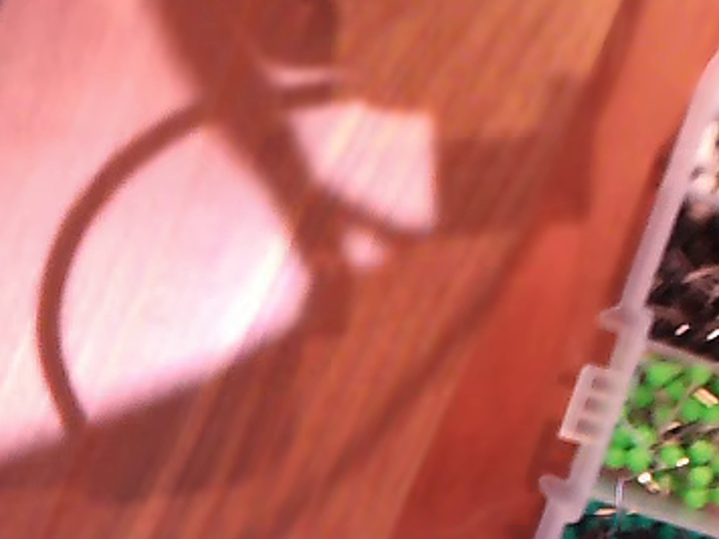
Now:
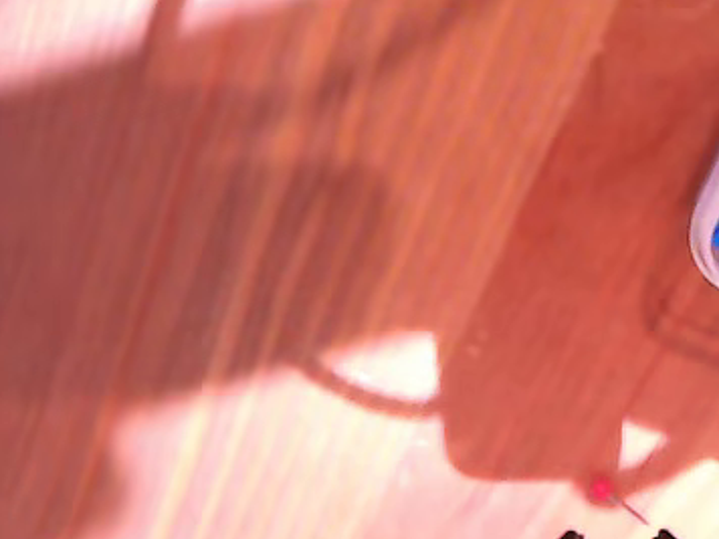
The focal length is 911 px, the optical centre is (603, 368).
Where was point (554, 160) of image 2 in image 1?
out of view
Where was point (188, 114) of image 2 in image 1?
out of view
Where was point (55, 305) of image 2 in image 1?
out of view
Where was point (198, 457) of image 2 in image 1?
out of view
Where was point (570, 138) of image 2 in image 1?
out of view
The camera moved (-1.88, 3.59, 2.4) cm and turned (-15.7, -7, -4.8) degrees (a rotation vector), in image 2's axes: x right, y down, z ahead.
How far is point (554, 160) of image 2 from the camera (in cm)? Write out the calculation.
Match in image 1: out of view, so can't triangulate
Depth ~ 14.5 cm
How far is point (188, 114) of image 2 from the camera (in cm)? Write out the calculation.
Match in image 1: out of view, so can't triangulate
Depth ~ 14.2 cm
